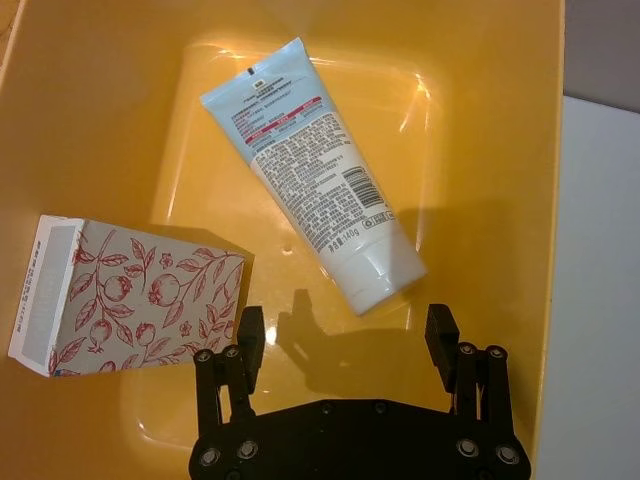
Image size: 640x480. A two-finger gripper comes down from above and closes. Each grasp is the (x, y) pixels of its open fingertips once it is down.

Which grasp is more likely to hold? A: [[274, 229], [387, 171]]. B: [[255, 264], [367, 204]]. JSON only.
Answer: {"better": "A", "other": "finger_hits_object"}

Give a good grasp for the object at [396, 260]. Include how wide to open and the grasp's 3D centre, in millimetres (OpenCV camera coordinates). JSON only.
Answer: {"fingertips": [[267, 220], [377, 143]], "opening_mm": 84, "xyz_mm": [0, -36, 246]}

